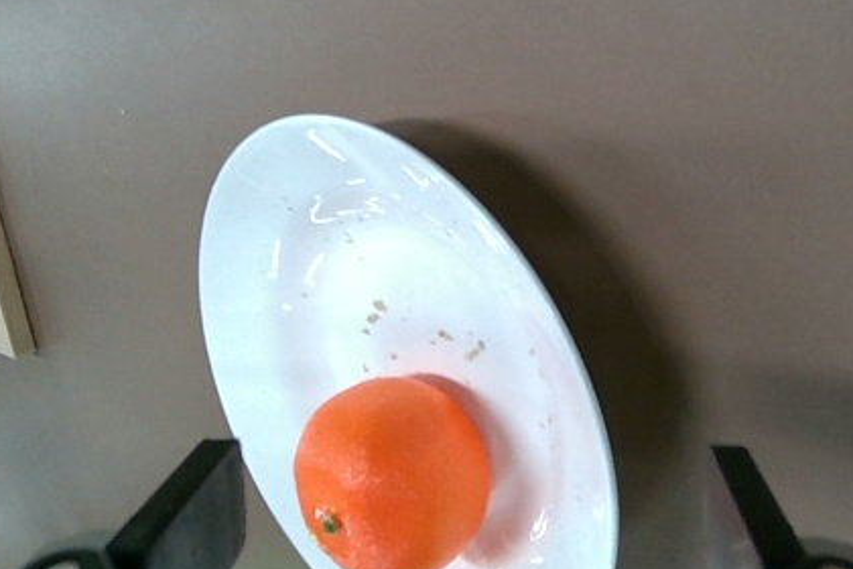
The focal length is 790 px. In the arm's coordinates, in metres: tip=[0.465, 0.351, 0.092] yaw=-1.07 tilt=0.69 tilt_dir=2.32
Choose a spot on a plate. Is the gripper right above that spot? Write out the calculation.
Plate: pixel (354, 265)
Spot straight below the gripper: (699, 300)
Gap right in the picture ≈ -0.156 m
Gap up in the picture ≈ -0.024 m (measured in the arm's xy plane; from this camera angle, the point appears above the landing spot)
Picture right, in the arm's axes = (cos(yaw), sin(yaw)) = (cos(-1.07), sin(-1.07)) = (0.480, -0.877)
Picture up, in the arm's axes = (-sin(yaw), cos(yaw)) = (0.877, 0.480)
Move = gap right × picture right + gap up × picture up = -0.156 × (0.480, -0.877) + (-0.024) × (0.877, 0.480) = (-0.096, 0.125) m
New position = tip + move = (0.465, 0.351) + (-0.096, 0.125) = (0.369, 0.476) m
Length of the move = √((-0.096)² + 0.125²) = 0.158 m
Lined up (within 0.02 m)? 0.158 ≥ 0.02, so no
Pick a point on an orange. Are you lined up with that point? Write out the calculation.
Orange: pixel (390, 462)
Spot straight below the gripper: (699, 300)
Gap right in the picture ≈ -0.090 m
Gap up in the picture ≈ -0.068 m
Picture right, in the arm's axes = (cos(yaw), sin(yaw)) = (cos(-1.07), sin(-1.07)) = (0.480, -0.877)
Picture up, in the arm's axes = (-sin(yaw), cos(yaw)) = (0.877, 0.480)
Move = gap right × picture right + gap up × picture up = -0.090 × (0.480, -0.877) + (-0.068) × (0.877, 0.480) = (-0.103, 0.046) m
New position = tip + move = (0.465, 0.351) + (-0.103, 0.046) = (0.362, 0.397) m
Length of the move = √((-0.103)² + 0.046²) = 0.113 m
Lined up (within 0.02 m)? 0.113 ≥ 0.02, so no
